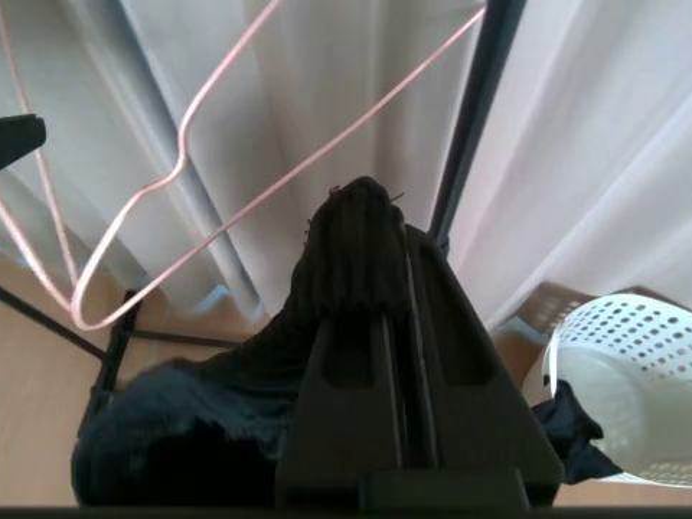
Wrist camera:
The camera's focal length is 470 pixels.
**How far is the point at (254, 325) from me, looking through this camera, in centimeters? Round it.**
134 centimeters

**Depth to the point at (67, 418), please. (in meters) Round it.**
1.24 meters

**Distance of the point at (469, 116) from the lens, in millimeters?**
312 millimeters

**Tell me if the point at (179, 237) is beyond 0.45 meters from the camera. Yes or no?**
yes

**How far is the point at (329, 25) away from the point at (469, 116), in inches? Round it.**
10 inches

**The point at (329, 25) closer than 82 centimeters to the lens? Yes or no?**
yes

